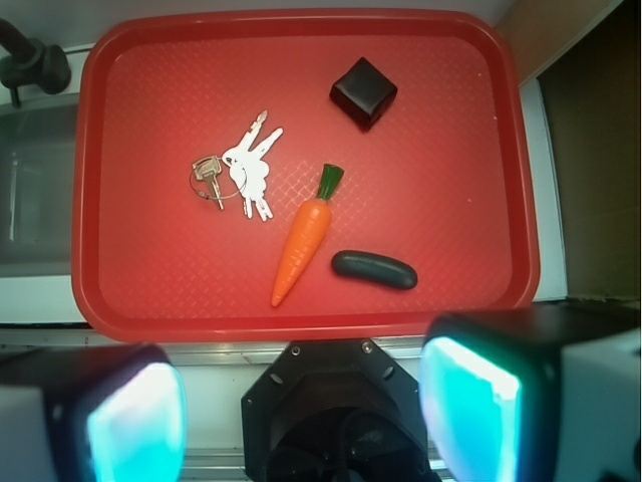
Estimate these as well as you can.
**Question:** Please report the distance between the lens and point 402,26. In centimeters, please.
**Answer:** 30.3 cm

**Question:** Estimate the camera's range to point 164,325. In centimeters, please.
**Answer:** 27.7 cm

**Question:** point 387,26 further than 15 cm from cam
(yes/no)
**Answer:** Yes

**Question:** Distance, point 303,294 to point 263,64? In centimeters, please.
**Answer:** 21.5 cm

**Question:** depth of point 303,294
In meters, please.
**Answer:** 0.286 m

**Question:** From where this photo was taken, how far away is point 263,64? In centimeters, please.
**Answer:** 30.4 cm

